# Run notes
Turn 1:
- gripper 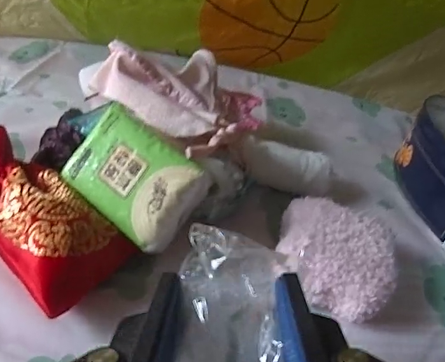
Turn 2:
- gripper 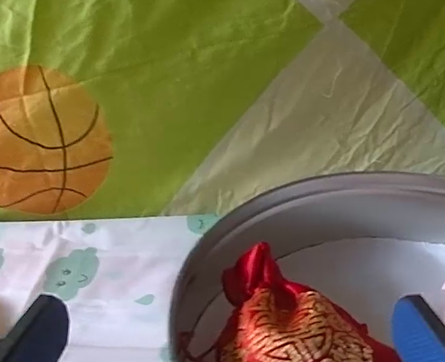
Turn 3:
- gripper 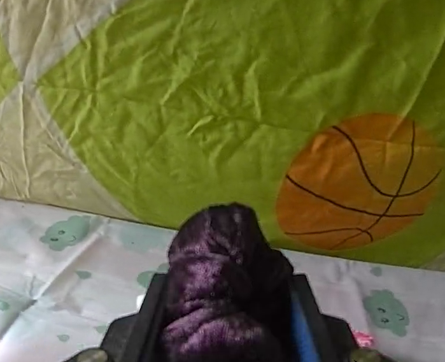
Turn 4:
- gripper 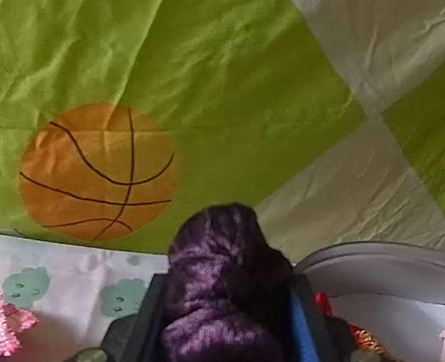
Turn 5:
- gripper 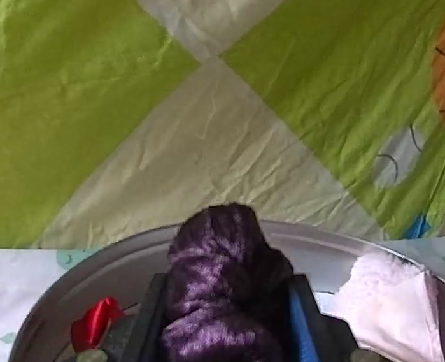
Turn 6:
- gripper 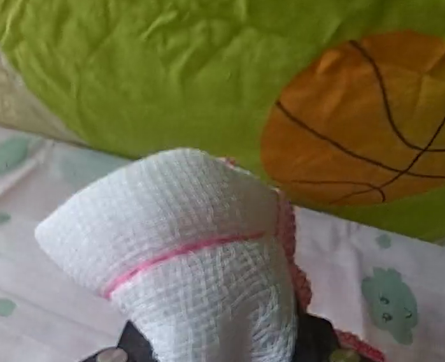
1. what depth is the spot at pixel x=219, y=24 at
206 mm
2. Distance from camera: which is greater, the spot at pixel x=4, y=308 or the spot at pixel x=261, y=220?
the spot at pixel x=4, y=308
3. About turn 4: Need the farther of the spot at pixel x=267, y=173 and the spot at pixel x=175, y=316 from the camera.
the spot at pixel x=267, y=173
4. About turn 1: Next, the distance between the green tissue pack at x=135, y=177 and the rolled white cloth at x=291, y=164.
121 mm
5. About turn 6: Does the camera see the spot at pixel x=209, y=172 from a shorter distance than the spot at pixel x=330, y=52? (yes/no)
yes
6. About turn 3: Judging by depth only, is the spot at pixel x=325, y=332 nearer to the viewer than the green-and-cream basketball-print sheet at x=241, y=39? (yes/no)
yes
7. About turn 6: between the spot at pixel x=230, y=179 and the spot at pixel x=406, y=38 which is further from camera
the spot at pixel x=406, y=38
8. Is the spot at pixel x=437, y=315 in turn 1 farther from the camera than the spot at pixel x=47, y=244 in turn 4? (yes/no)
no
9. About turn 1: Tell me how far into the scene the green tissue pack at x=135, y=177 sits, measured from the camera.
192 mm
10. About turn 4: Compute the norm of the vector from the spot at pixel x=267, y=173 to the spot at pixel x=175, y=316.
279 mm
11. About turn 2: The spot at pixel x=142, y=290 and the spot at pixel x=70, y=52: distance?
183 mm
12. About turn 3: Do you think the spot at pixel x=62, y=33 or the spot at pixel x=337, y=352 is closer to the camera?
the spot at pixel x=337, y=352
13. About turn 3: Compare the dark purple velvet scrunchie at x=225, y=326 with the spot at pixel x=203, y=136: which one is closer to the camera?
the dark purple velvet scrunchie at x=225, y=326
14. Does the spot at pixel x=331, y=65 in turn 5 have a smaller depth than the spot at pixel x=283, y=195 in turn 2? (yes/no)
no
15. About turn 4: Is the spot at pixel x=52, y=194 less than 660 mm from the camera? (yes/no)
yes
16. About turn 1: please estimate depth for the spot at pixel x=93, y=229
179 mm
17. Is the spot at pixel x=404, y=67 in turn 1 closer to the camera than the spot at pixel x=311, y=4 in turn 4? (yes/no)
no
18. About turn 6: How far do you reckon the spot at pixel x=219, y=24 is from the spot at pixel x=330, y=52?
64 mm
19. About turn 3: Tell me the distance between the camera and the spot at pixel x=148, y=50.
299 mm
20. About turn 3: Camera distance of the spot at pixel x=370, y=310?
302 mm
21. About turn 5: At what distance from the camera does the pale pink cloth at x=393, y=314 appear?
210 mm
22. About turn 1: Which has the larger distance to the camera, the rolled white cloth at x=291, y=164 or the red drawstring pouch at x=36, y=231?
the rolled white cloth
